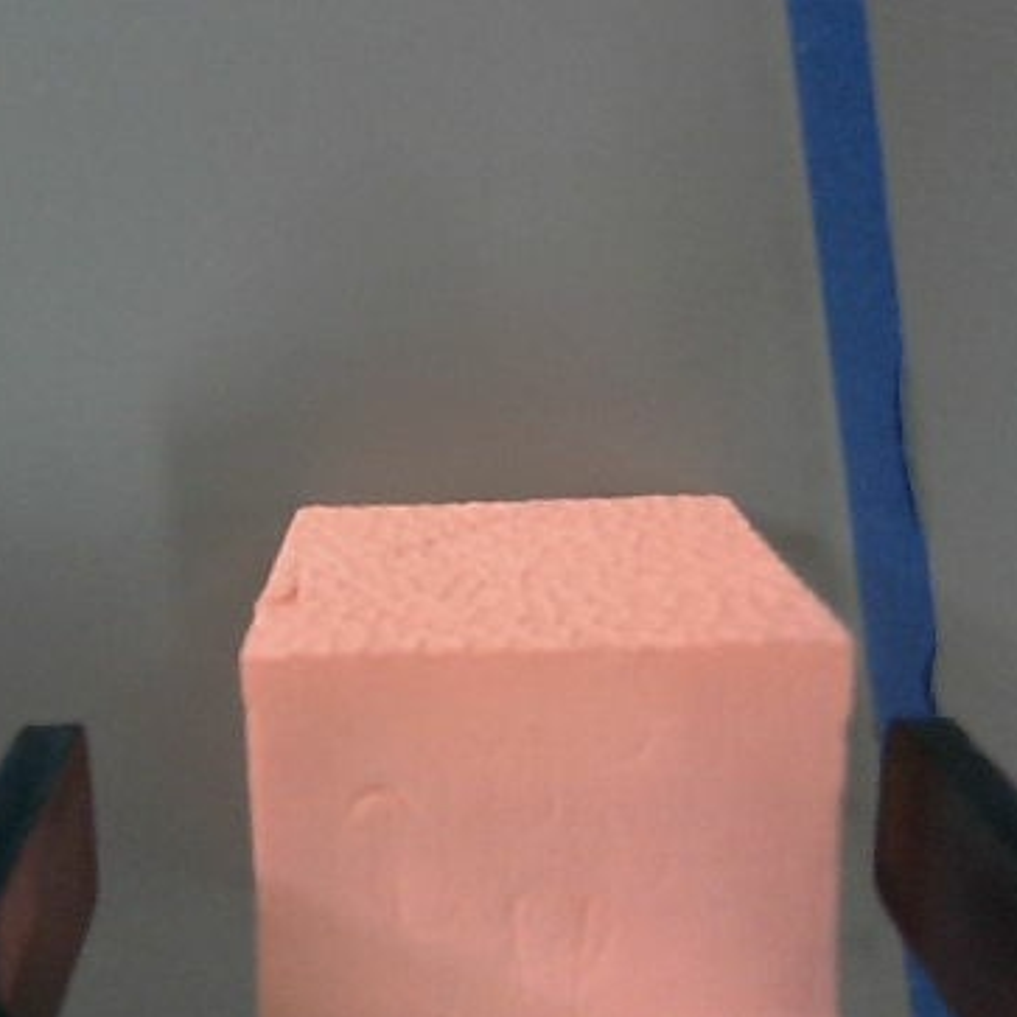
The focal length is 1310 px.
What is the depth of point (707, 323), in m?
0.18
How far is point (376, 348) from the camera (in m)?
0.18
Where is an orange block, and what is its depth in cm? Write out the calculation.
Pixel: (547, 724)
Endpoints: (253, 806), (839, 806)
Size in the image = 839 - 253 = 586 px
True size ≈ 5.7 cm
Distance from the camera = focal length · true size / size in the image = 1310 · 5.7 / 586 = 12.7 cm
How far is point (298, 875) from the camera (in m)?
0.13
